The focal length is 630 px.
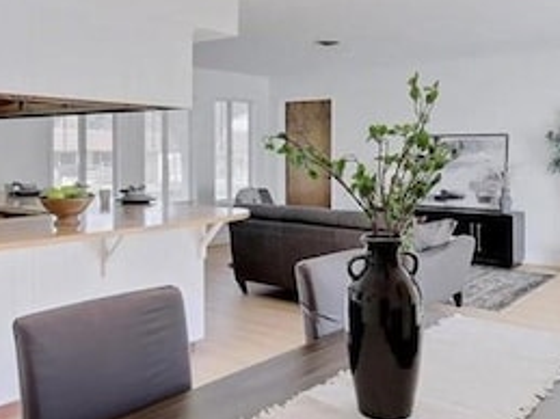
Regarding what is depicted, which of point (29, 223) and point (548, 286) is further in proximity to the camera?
point (548, 286)

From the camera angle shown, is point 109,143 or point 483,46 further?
point 109,143

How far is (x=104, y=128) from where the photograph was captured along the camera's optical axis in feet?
24.1

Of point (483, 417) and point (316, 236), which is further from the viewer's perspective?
point (316, 236)

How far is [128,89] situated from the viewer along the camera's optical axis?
140 inches

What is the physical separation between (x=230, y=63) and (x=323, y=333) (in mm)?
5656

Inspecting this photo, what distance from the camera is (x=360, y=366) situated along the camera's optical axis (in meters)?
1.37

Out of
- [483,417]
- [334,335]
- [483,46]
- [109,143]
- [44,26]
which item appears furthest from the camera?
[109,143]

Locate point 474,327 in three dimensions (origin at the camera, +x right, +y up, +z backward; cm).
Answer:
(63, -38, -206)

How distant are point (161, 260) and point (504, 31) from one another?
11.5 feet

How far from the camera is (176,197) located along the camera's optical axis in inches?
314

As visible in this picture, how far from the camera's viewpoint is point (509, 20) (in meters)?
4.81

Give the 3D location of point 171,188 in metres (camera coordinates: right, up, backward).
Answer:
(-1.34, 0.28, -7.90)

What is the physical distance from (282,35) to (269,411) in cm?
449

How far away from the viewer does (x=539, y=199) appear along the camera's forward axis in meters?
6.61

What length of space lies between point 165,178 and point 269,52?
2252mm

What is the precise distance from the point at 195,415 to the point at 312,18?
3864mm

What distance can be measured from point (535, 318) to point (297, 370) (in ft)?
11.7

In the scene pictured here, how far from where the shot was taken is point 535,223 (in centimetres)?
665

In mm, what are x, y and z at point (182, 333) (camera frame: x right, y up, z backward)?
(-257, -325, -1724)

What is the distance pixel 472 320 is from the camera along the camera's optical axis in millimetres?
2111

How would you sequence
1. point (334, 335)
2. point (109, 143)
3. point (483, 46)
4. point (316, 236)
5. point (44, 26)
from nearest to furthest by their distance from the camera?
point (334, 335) < point (44, 26) < point (316, 236) < point (483, 46) < point (109, 143)

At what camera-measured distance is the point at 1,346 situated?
10.3 feet
